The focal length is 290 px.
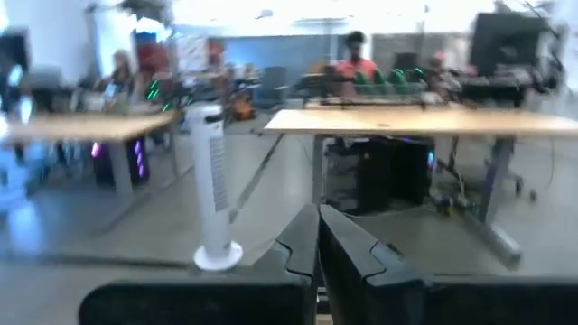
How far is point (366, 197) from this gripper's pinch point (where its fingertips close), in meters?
2.183

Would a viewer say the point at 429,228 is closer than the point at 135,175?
Yes

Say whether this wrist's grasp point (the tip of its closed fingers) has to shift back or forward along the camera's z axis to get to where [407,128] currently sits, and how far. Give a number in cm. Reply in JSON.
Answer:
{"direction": "forward", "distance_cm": 145.1}

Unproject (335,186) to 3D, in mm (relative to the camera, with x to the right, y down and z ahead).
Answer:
(339, 164, 2268)

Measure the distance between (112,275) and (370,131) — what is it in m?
1.646

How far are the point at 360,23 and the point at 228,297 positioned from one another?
4105 mm

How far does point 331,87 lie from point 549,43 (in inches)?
67.03

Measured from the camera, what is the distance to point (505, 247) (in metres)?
1.778

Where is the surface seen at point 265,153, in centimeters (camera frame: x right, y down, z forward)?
(-34.9, -14.9, 386.0)

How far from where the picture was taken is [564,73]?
218.7cm

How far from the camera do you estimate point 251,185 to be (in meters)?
2.852

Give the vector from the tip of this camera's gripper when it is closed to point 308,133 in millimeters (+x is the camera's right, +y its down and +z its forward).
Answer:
(81, -193, 1479)

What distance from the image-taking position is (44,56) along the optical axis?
121.39 inches

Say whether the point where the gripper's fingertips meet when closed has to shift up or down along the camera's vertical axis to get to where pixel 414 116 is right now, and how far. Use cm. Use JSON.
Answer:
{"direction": "up", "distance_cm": 33.7}

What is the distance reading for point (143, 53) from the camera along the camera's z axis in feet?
12.653

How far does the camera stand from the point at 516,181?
8.557 ft

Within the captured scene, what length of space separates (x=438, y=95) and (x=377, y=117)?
0.846 meters

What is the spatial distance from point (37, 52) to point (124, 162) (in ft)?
6.298

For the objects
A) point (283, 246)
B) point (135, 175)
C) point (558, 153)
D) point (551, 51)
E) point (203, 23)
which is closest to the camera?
point (283, 246)

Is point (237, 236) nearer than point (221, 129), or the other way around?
point (221, 129)

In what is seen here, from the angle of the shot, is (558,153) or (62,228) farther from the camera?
(558,153)

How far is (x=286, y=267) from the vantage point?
61 mm

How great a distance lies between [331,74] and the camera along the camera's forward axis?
100.35 inches

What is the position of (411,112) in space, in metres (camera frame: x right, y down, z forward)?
(0.849, -0.375, 2.069)

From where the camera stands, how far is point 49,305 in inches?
56.53

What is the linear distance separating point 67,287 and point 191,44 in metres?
3.549

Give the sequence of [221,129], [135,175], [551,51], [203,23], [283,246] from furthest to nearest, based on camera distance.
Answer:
[203,23]
[135,175]
[551,51]
[221,129]
[283,246]
